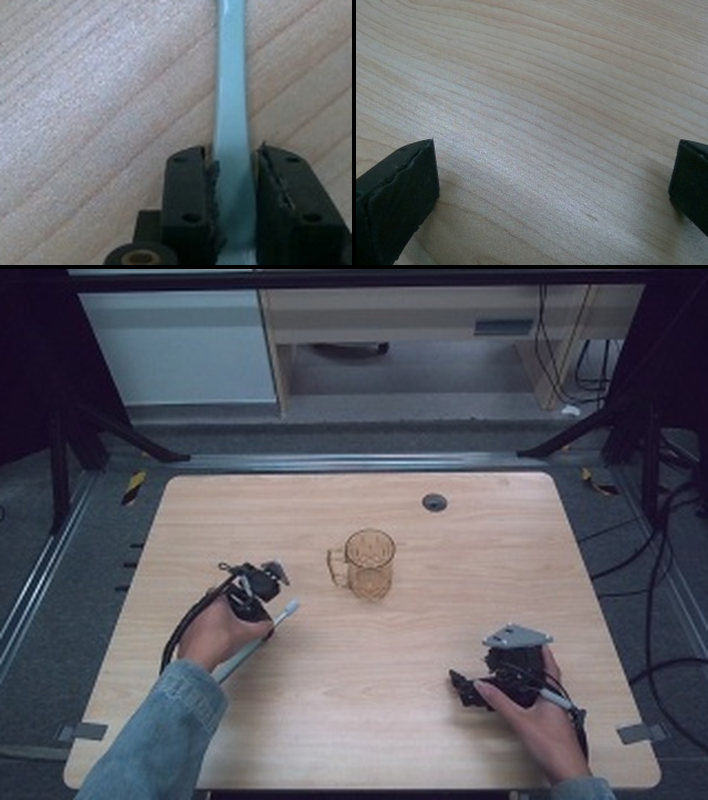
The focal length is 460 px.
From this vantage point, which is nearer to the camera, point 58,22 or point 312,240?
point 312,240

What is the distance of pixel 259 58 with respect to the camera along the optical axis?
0.108 meters

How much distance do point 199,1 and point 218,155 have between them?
0.123ft

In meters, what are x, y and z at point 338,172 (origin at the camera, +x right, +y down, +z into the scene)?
(0.039, 0.009, 0.110)

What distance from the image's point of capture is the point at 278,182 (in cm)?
8.2

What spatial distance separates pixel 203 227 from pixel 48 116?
0.181 ft

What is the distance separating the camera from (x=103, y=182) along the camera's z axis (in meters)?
0.112

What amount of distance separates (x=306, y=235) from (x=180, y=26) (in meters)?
0.058

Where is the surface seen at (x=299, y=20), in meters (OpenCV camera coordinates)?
(0.028, -0.026, 0.107)

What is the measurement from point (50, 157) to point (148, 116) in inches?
1.01

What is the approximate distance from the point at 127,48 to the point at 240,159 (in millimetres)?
38

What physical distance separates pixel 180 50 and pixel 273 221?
0.048 metres

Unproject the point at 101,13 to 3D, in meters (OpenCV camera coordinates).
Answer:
(-0.017, -0.027, 0.109)

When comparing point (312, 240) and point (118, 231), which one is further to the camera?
point (118, 231)

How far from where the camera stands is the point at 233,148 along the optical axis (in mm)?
94

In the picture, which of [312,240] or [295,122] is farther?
[295,122]

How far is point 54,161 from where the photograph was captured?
112 millimetres

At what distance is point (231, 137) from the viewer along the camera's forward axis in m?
0.098

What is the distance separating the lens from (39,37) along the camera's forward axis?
110 mm

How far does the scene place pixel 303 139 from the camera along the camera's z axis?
10.9cm

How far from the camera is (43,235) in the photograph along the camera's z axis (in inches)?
4.49
